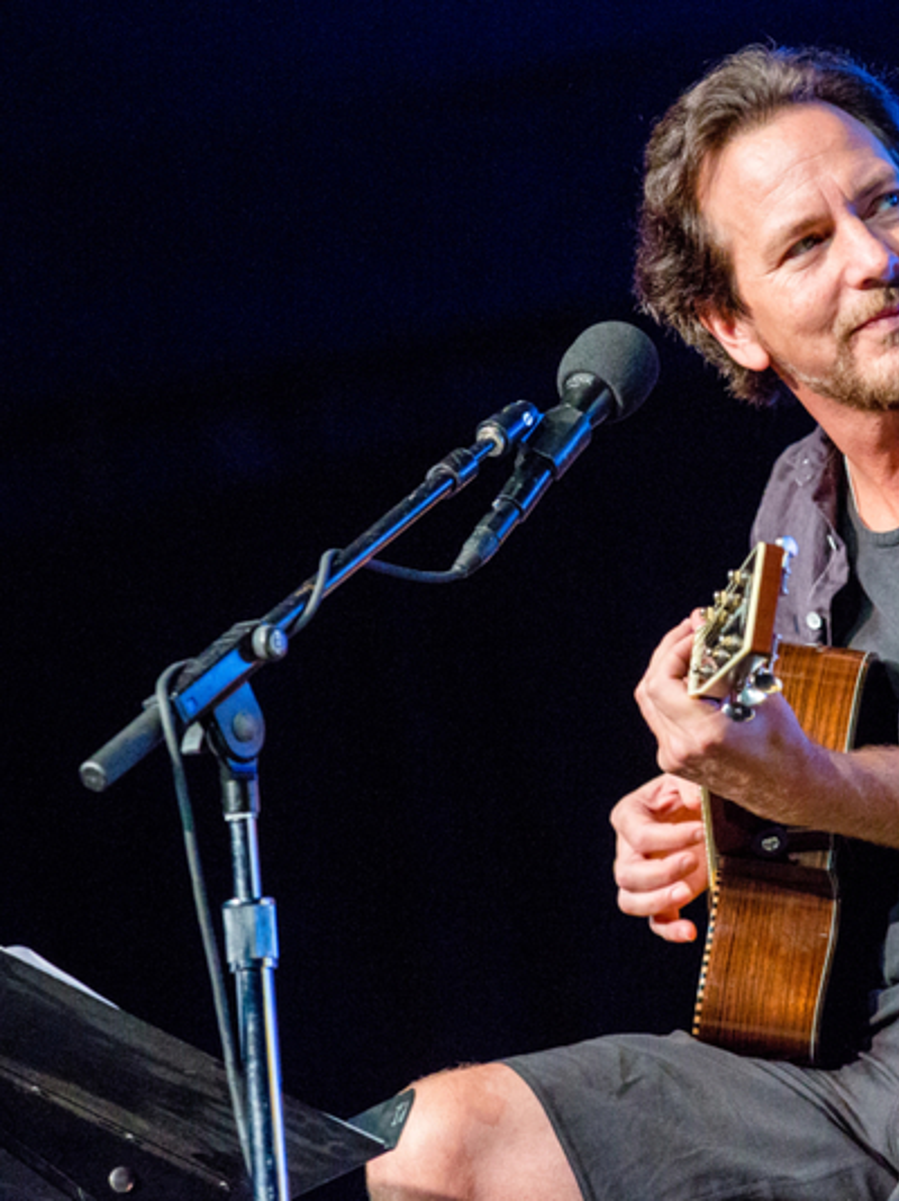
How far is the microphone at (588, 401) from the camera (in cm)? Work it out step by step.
Edge pixels: (635, 326), (469, 575)
True span parallel to the image plane ~ 24.9 cm
Span in pixels = sqrt((635 - 469)**2 + (575 - 326)**2) = 299 px
Focal length ~ 7920 px
Depth = focal length * true span / span in pixels = 7920 * 24.9 / 299 = 659.6 cm
